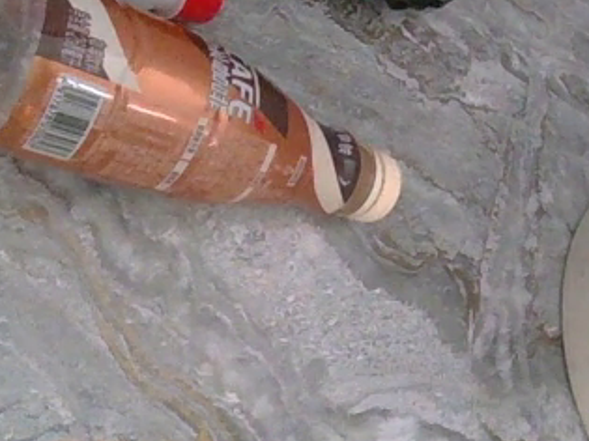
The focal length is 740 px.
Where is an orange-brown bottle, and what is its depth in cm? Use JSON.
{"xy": [105, 92], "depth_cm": 21.4}
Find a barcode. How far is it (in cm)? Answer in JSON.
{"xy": [71, 111], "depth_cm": 21.1}
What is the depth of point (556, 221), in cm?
43.3
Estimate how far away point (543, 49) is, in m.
0.463
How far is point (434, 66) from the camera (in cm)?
39.6
